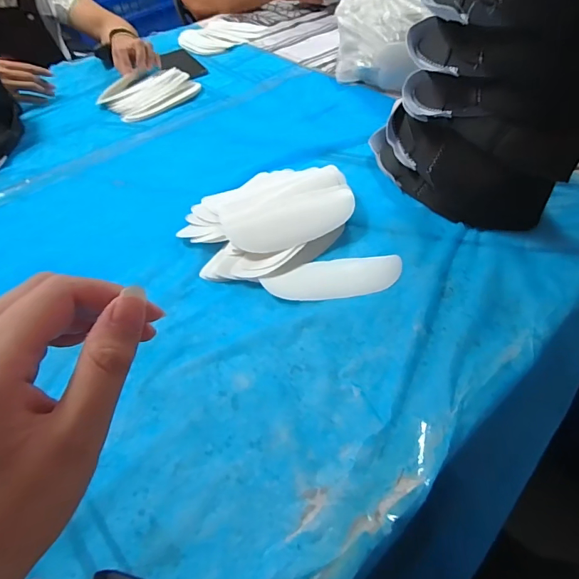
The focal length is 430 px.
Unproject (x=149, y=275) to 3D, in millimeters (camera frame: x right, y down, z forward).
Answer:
(-170, -17, 551)

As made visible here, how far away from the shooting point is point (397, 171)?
620 millimetres

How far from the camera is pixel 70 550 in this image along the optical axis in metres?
0.368

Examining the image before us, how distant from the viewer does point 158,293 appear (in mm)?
533

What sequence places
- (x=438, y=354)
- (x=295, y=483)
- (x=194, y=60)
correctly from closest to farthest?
(x=295, y=483) → (x=438, y=354) → (x=194, y=60)

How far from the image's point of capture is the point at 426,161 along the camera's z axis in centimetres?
57.0

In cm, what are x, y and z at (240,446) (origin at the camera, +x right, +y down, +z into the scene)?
(-4.3, 14.3, 40.1)

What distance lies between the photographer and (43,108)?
0.895m

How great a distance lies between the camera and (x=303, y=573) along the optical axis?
32.0 centimetres

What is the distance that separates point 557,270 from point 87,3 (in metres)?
1.243

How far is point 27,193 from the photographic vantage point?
703mm

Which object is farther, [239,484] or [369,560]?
[239,484]

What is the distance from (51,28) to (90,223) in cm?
85.9

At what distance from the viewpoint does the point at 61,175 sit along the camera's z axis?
2.395ft

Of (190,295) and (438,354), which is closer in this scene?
(438,354)

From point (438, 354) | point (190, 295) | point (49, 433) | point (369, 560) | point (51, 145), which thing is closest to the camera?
point (49, 433)

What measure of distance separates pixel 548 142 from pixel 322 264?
0.978 feet

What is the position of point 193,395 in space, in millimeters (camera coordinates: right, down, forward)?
(-92, 104, 437)

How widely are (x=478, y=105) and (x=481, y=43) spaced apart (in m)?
0.062

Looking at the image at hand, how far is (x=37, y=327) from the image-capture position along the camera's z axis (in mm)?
170

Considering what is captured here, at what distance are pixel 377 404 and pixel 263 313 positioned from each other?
6.41 inches

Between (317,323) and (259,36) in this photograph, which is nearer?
(317,323)

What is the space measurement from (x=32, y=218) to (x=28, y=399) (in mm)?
590
